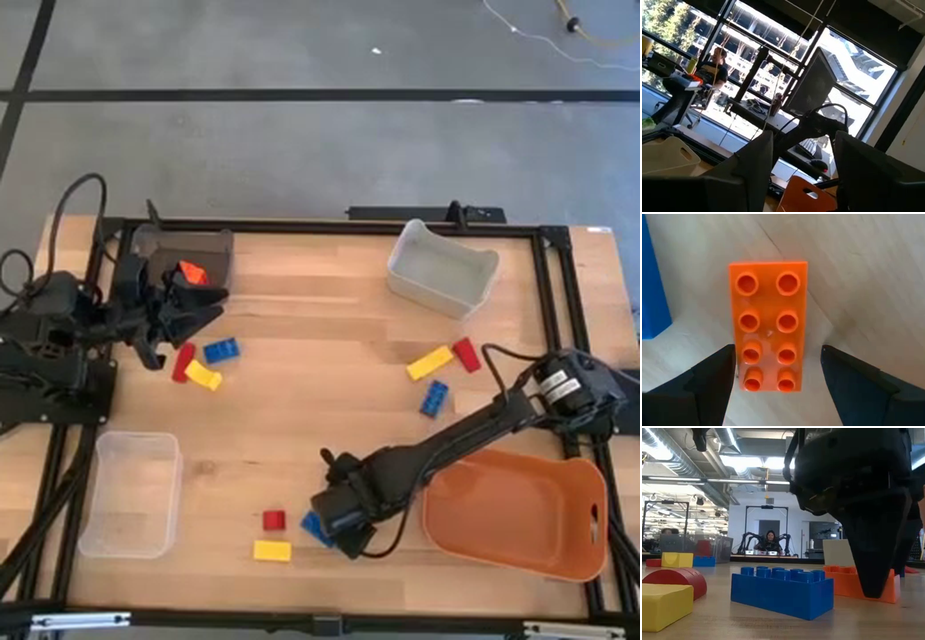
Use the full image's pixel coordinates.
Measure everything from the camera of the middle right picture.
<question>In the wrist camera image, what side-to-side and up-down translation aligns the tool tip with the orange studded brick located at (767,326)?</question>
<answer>0.008m left and 0.021m up</answer>
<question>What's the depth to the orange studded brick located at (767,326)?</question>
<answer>Around 0.088m</answer>
